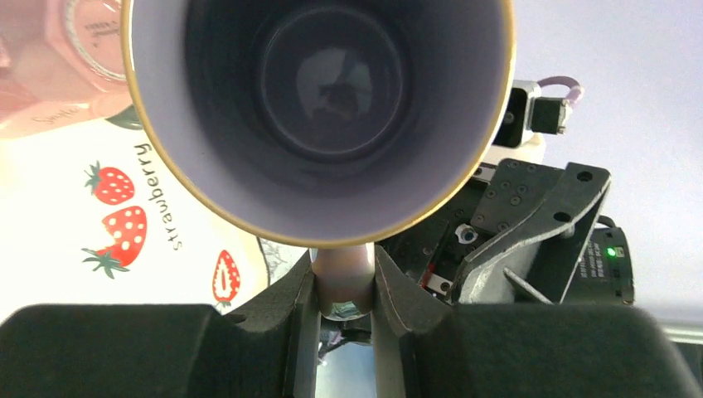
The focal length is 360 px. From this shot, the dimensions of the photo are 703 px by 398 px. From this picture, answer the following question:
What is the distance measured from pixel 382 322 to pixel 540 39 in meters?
0.644

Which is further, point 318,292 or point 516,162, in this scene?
point 516,162

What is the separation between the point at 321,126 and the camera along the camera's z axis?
0.137 meters

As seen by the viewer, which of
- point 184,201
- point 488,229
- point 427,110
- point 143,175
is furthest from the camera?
point 184,201

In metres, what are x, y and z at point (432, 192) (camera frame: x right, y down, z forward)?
(0.019, -0.002, 0.084)

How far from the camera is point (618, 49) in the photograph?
549mm

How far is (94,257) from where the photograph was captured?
0.284 metres

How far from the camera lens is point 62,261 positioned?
0.862 ft

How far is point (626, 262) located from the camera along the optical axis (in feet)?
0.760

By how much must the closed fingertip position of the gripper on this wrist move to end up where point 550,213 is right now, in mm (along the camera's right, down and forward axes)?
(99, -13, 24)

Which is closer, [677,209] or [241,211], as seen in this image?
[241,211]

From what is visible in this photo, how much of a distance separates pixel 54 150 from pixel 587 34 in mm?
698

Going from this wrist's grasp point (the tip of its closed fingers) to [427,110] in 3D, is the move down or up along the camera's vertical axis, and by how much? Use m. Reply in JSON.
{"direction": "up", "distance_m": 0.047}

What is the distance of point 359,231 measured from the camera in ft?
0.281

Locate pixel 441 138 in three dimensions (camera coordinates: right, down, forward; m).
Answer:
(0.024, -0.017, 0.097)

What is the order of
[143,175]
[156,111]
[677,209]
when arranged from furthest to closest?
[677,209]
[143,175]
[156,111]

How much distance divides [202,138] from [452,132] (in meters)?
0.064

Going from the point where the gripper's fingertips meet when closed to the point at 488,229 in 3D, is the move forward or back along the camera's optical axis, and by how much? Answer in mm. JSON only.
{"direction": "forward", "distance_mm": 62}

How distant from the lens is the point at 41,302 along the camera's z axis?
0.249 m

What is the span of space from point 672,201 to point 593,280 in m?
0.549

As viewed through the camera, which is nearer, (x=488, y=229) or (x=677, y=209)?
(x=488, y=229)

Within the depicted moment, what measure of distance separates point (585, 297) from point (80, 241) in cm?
37.3

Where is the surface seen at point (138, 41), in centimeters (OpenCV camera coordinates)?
(-4.3, -3.3, 7.1)

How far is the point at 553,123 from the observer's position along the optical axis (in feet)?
0.761

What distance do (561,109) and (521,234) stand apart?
120mm

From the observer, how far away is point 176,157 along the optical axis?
77 mm

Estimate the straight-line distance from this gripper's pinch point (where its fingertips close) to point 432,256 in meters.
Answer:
0.089
